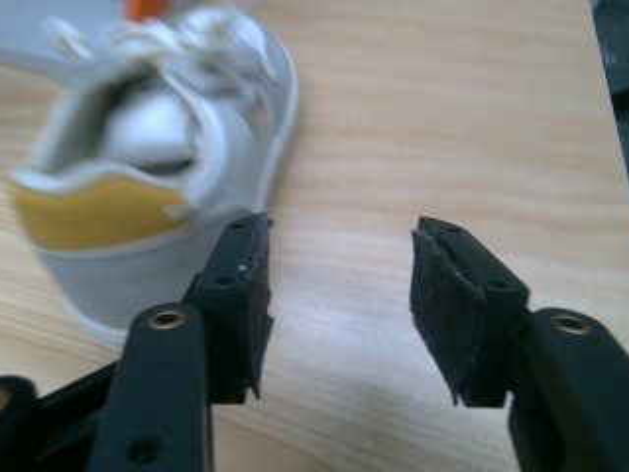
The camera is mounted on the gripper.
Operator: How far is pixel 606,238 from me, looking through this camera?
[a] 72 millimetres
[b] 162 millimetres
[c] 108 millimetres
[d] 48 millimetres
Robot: [b] 162 millimetres
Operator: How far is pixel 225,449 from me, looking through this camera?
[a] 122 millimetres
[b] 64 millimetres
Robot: [a] 122 millimetres
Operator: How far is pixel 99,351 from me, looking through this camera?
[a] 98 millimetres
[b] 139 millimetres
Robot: [b] 139 millimetres
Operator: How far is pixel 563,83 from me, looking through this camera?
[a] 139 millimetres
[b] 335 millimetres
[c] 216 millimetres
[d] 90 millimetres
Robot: [c] 216 millimetres
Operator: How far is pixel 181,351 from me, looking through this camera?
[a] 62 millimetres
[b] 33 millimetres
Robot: [a] 62 millimetres
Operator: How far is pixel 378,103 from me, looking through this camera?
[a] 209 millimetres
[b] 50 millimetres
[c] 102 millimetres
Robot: [a] 209 millimetres
